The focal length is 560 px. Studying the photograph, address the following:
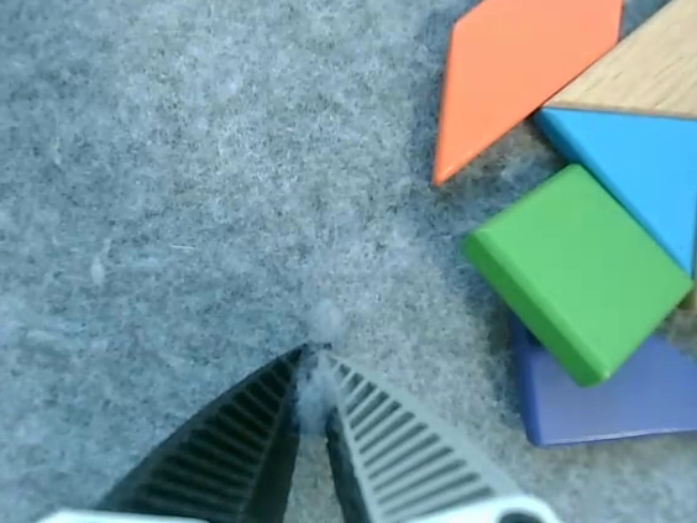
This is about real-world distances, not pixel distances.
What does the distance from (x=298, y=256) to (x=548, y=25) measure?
75mm

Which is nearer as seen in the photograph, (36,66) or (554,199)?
(554,199)

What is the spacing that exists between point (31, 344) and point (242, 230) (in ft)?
0.196

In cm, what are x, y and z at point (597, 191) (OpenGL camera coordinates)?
(5.3, 1.5, -12.0)

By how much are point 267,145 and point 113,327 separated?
0.189ft

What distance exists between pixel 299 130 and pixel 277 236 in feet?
0.084

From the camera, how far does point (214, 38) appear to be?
0.135 metres

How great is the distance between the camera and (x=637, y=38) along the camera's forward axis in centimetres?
12.4

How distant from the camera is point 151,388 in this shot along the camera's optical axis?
134mm

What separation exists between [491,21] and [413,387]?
8.3 cm

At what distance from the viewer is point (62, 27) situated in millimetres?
138

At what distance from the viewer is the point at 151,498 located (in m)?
0.083

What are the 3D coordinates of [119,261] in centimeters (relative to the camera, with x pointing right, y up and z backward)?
(-5.6, 0.0, -13.5)

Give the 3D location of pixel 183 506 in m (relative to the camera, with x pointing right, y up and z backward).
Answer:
(-0.025, -0.036, -0.083)

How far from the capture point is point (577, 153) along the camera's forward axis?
0.123 metres

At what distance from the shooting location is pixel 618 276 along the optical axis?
113 mm

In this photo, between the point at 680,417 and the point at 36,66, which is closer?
the point at 680,417

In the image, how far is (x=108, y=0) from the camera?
0.137 m

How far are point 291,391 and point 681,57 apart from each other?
11.0 centimetres

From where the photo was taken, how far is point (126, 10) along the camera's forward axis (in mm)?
136
